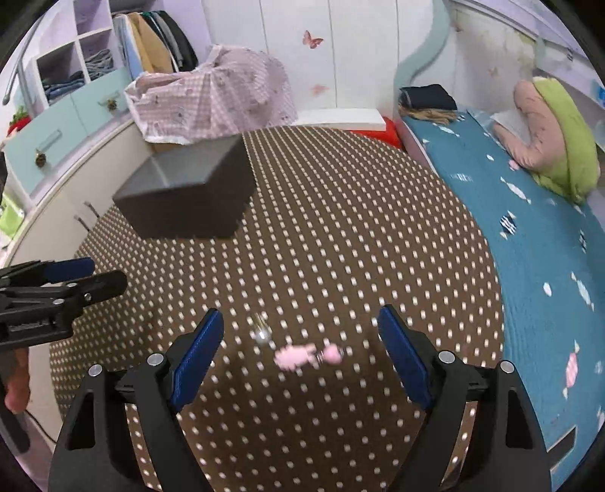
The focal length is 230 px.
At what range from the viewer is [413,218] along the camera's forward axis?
0.21 meters

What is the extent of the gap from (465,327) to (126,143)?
1.21 metres

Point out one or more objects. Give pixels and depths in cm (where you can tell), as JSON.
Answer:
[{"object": "blue sheet", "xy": [529, 212]}, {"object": "small pearl earring", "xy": [261, 329], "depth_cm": 16.4}, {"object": "red stool", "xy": [392, 134], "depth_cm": 112.6}]

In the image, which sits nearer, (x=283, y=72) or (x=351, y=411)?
(x=351, y=411)

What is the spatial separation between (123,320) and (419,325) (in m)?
0.27

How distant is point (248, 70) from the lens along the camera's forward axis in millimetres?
843

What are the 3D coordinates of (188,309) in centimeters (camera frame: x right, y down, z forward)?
(-9.5, 4.9, 18.3)

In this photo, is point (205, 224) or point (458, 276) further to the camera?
point (205, 224)

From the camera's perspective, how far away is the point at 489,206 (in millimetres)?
587

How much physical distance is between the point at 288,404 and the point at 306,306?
73mm

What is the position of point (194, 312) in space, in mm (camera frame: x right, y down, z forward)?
(-89, 52, 183)

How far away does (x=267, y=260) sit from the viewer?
206 mm

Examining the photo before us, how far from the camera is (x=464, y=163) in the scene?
0.75 m

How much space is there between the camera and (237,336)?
16.3 centimetres

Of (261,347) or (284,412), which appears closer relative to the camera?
(284,412)

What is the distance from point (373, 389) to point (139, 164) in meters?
1.19

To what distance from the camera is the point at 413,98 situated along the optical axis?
3.196 feet

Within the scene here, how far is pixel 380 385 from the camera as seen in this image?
0.415ft
